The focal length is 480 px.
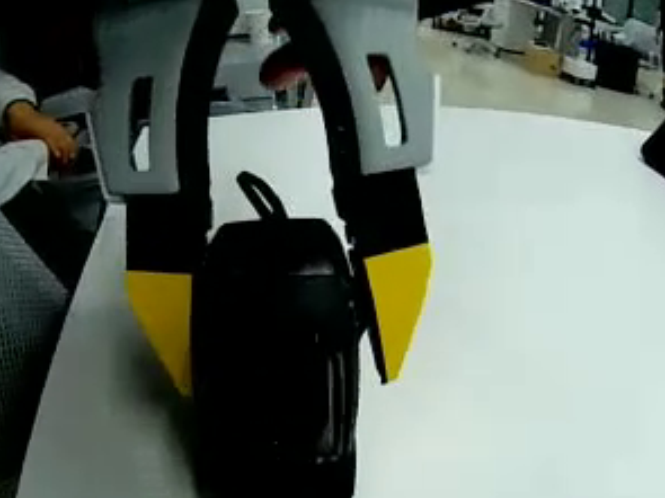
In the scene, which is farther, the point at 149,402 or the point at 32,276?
the point at 32,276

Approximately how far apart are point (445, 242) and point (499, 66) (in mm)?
4428

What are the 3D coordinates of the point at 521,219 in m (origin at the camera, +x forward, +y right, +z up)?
(0.321, 0.134, 0.024)

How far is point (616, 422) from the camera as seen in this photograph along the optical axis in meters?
0.182

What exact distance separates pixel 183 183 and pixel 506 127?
432 millimetres

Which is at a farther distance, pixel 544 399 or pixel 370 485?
pixel 544 399

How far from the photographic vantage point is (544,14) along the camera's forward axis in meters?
4.303

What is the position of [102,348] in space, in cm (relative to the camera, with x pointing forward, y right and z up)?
(20.4, -10.8, -4.5)

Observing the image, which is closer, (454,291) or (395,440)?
(395,440)

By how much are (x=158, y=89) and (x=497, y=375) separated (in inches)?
7.00

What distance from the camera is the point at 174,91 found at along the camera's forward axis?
0.410 feet

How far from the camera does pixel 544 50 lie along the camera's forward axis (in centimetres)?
418.2

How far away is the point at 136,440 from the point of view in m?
0.164

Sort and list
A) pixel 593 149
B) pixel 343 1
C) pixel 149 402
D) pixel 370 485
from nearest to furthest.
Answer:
pixel 343 1, pixel 370 485, pixel 149 402, pixel 593 149

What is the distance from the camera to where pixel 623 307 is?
25.0 centimetres

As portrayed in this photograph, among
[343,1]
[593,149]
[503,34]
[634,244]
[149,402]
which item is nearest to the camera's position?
[343,1]

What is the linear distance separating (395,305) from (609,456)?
0.125 meters

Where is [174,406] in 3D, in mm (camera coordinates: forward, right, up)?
(180, -64, -64)

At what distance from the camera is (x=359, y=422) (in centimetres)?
18.0

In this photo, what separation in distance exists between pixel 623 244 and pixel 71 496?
36.8 centimetres

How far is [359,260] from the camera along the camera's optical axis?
0.464 ft

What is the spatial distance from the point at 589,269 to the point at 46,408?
0.315 meters

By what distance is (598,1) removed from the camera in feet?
14.565
